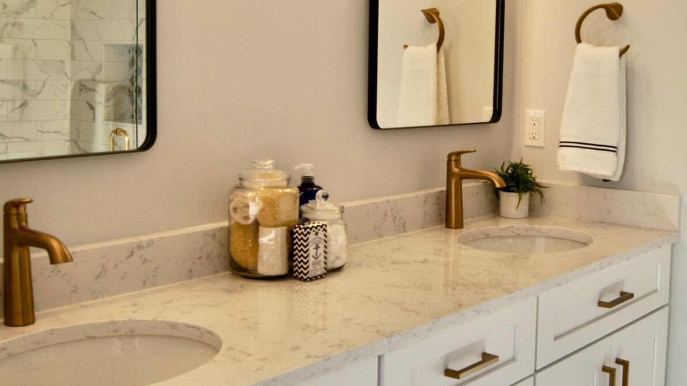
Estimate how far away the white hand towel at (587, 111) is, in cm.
256.3
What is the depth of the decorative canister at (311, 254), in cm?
185.7
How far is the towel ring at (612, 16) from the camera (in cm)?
255.9
